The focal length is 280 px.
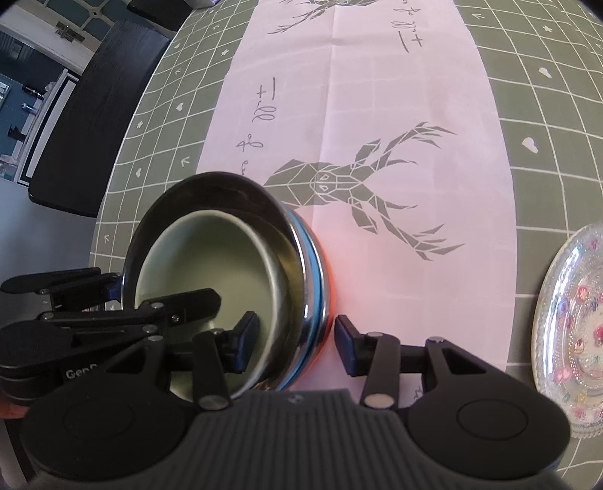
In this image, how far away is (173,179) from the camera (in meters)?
0.30

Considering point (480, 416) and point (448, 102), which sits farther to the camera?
point (448, 102)

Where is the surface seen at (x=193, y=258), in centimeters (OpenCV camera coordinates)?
(-5.8, 0.2, 15.1)

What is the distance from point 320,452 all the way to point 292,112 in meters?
0.27

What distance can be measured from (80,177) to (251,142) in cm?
32.8

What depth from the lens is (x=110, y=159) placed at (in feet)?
1.29

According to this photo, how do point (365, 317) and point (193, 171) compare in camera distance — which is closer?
point (365, 317)

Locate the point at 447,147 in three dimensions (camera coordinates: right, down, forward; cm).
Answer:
(11.7, -8.4, 18.7)

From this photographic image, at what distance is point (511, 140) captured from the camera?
0.16 meters

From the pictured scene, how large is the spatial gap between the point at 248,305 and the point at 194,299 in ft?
0.10

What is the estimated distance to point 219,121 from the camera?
11.50 inches

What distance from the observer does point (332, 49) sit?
25.0cm

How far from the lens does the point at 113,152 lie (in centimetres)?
39.6

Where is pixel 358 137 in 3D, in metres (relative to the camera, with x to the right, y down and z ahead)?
(0.051, -0.098, 0.219)

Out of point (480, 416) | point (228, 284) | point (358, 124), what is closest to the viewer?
point (480, 416)

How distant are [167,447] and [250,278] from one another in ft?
0.36

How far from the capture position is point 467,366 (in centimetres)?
6.8

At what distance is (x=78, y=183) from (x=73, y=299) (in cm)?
33.7

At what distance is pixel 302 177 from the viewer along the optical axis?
233 mm

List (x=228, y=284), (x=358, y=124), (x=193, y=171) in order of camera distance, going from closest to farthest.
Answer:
(x=228, y=284)
(x=358, y=124)
(x=193, y=171)

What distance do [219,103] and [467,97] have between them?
0.27 metres

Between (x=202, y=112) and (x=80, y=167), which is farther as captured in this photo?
(x=80, y=167)

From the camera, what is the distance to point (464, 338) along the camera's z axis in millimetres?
161
